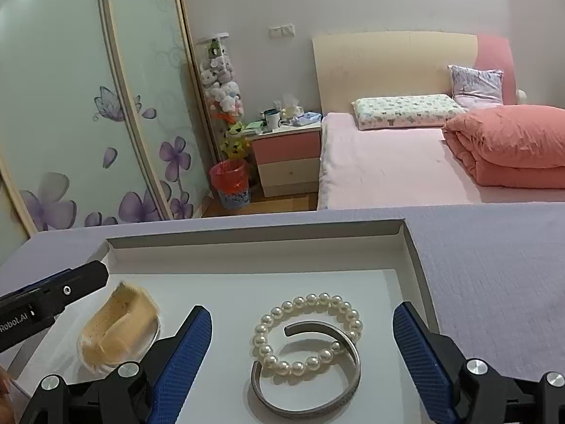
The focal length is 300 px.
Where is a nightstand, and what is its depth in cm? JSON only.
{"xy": [285, 153], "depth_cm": 187.2}
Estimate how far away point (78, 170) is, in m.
0.963
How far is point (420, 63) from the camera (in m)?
1.679
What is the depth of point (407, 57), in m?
1.677
